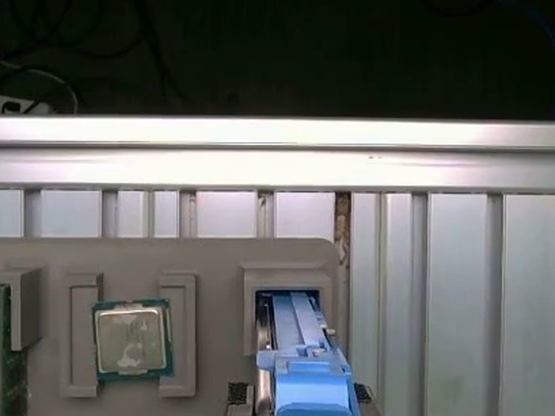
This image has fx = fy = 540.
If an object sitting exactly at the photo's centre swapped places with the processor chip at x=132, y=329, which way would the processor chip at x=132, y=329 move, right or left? Right
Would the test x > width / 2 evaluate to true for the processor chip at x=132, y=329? No
